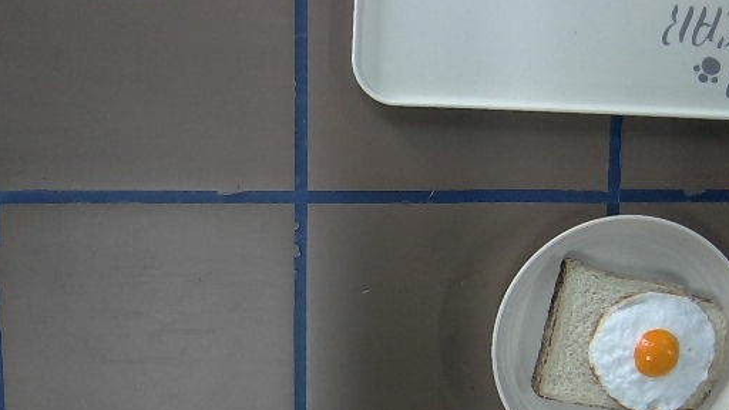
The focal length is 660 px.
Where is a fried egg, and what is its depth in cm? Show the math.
Position in the image: (651, 352)
Edges: (588, 352), (714, 352)
Size in pixels = 714 − 588 = 126 px
Physical size ≈ 9.6 cm
Depth = focal length × physical size / size in pixels = 660 × 9.6 / 126 = 50.3 cm
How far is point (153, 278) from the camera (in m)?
0.52
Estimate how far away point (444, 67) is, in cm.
49.9
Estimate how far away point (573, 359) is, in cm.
50.2
